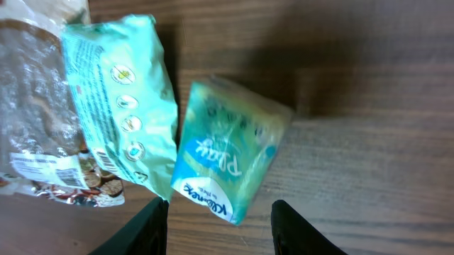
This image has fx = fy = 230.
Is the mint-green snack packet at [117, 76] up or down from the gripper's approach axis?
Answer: Up
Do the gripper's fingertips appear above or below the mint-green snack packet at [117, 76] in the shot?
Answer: Below
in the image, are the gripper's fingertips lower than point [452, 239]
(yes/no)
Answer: No
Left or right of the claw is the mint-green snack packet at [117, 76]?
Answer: Left
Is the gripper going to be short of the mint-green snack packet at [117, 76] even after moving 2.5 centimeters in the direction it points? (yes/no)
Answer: Yes
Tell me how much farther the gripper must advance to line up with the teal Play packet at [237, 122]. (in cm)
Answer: Approx. 3.0 centimeters
